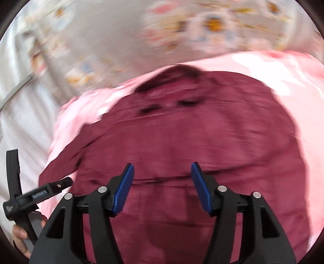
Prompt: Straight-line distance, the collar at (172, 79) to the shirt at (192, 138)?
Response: 23 cm

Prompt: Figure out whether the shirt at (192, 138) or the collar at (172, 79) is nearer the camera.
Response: the shirt

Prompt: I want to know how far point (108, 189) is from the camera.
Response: 7 cm

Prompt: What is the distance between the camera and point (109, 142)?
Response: 31 cm

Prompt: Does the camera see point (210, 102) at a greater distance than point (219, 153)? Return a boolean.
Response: true

